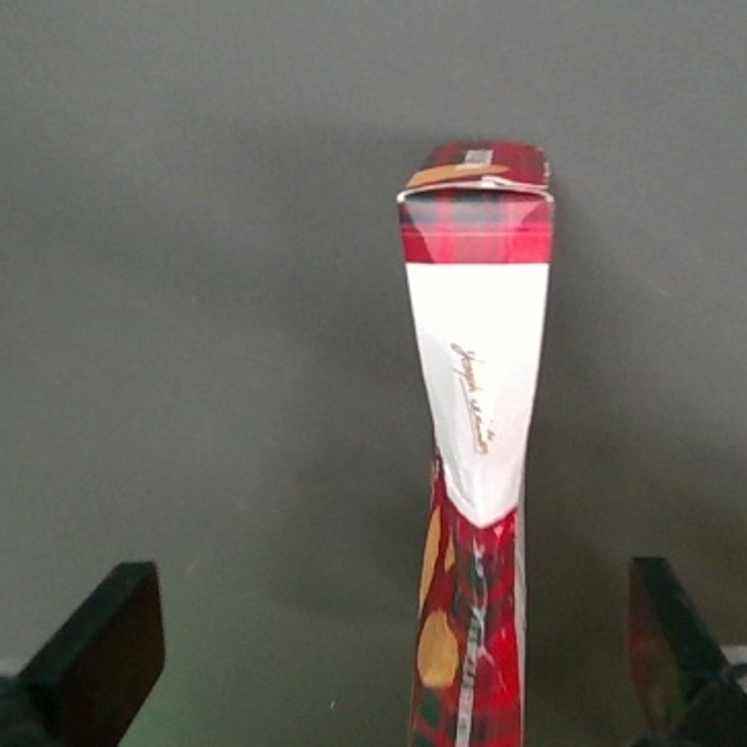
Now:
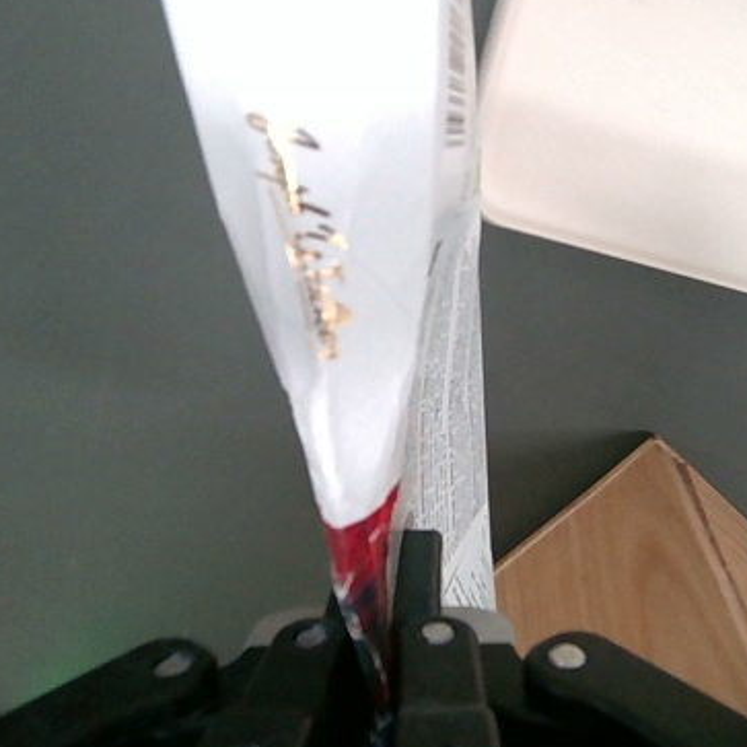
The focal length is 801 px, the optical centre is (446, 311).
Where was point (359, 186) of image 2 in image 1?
moved
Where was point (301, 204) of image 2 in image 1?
moved
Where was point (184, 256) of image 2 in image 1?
[545, 101]
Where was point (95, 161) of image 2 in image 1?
out of view
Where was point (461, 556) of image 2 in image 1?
moved
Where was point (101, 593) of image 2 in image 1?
[222, 620]
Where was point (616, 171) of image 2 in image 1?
out of view
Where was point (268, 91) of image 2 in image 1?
moved
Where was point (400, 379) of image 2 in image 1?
moved
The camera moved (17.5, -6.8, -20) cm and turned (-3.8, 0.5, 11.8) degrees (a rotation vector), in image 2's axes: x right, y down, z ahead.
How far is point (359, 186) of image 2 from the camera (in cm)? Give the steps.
Same point in image 1: it moved, so can't triangulate
Depth by eye ≈ 10.1 cm
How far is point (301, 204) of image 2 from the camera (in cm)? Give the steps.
Same point in image 1: it moved, so can't triangulate
Depth by eye ≈ 9.9 cm
